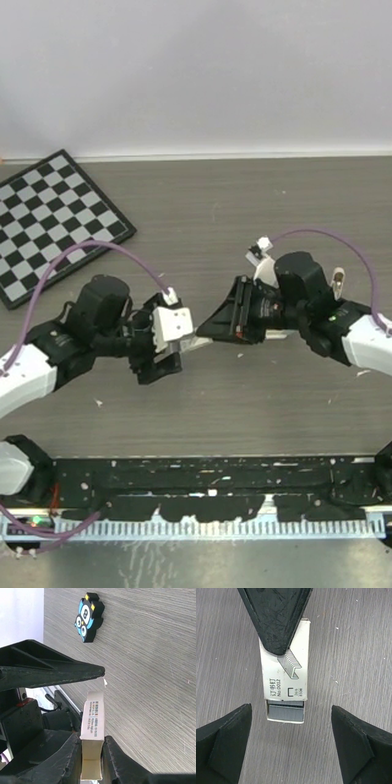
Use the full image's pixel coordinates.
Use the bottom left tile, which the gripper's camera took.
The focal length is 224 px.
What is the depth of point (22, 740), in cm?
21.7
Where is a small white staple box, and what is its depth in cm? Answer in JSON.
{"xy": [94, 716], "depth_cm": 14.7}
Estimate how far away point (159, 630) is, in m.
0.260
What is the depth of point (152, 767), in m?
0.313
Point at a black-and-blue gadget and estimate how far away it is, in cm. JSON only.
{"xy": [89, 617], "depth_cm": 35.5}
